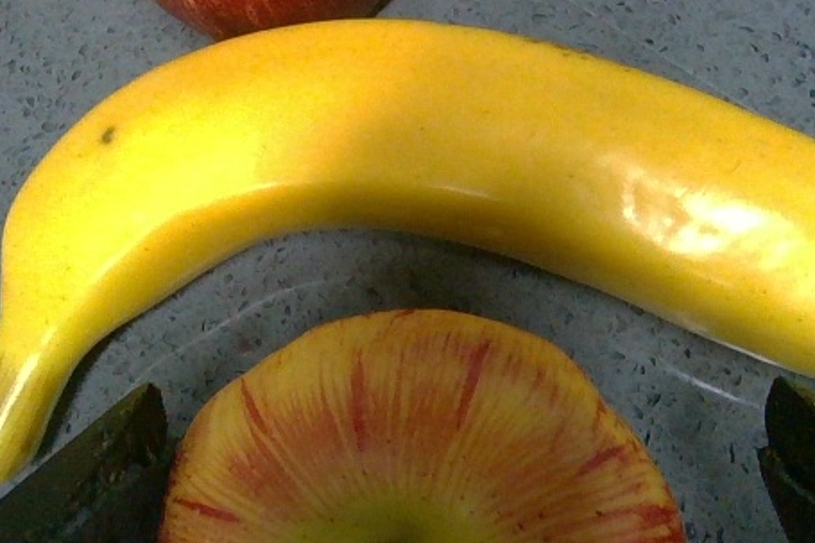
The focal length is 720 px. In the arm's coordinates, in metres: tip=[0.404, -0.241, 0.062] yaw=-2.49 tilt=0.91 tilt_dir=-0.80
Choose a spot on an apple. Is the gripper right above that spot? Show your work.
Apple: at (414, 486)
Where the gripper would land: (451, 392)
Error right in the picture ≈ -0.003 m
Error up in the picture ≈ -0.013 m
Picture right, in the arm's axes = (cos(yaw), sin(yaw)) = (cos(-2.49), sin(-2.49)) = (-0.795, -0.606)
Picture up, in the arm's axes = (-sin(yaw), cos(yaw)) = (0.606, -0.795)
Move = error right × picture right + error up × picture up = -0.003 × (-0.795, -0.606) + (-0.013) × (0.606, -0.795) = (-0.005, 0.012) m
New position = tip + move = (0.404, -0.241) + (-0.005, 0.012) = (0.399, -0.229) m
Length of the move = √((-0.005)² + 0.012²) = 0.013 m
Lined up (within 0.02 m)? 0.013 < 0.02, so yes
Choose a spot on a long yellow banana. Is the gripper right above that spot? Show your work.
Long yellow banana: at (600, 172)
Where the gripper would land: (451, 392)
Error right in the picture ≈ 0.026 m
Error up in the picture ≈ 0.037 m
Picture right, in the arm's axes = (cos(yaw), sin(yaw)) = (cos(-2.49), sin(-2.49)) = (-0.795, -0.606)
Picture up, in the arm's axes = (-sin(yaw), cos(yaw)) = (0.606, -0.795)
Move = error right × picture right + error up × picture up = 0.026 × (-0.795, -0.606) + 0.037 × (0.606, -0.795) = (0.002, -0.045) m
New position = tip + move = (0.404, -0.241) + (0.002, -0.045) = (0.406, -0.286) m
Length of the move = √(0.002² + (-0.045)²) = 0.045 m
Lined up (within 0.02 m)? 0.045 ≥ 0.02, so no
